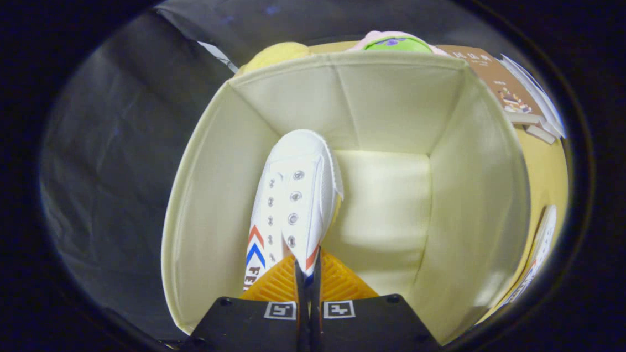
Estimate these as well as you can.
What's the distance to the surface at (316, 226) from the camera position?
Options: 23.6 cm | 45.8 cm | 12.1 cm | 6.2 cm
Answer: 12.1 cm
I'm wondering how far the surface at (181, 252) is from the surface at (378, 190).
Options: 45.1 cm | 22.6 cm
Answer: 22.6 cm
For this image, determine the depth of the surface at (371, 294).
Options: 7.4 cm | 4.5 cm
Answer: 7.4 cm
